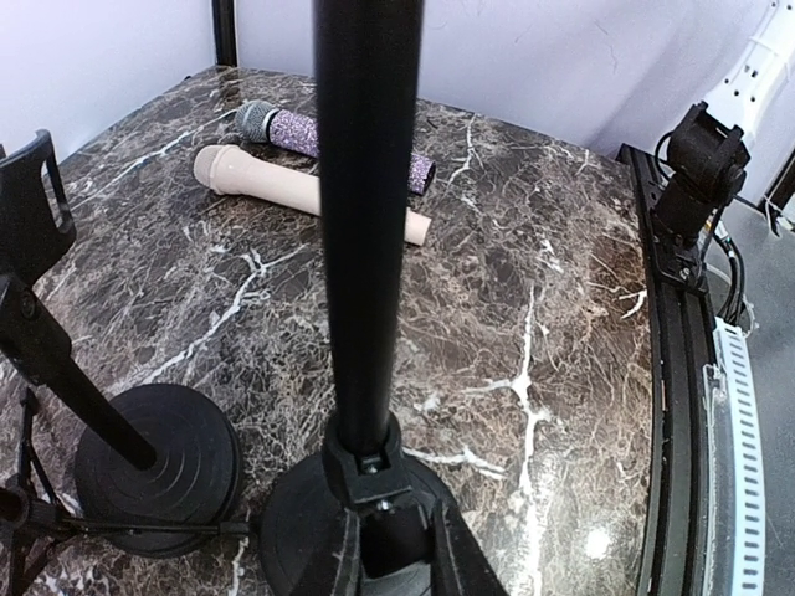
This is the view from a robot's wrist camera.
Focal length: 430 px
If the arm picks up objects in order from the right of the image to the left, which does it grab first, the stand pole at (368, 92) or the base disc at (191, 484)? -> the stand pole
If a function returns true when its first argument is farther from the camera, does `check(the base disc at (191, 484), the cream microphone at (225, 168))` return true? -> no
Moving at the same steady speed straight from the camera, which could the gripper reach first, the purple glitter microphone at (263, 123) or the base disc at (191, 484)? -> the base disc
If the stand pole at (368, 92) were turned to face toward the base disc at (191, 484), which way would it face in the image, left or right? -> left
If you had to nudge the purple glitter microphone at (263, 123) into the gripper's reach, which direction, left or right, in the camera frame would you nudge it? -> right
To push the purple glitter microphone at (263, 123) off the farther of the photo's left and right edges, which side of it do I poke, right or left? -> left
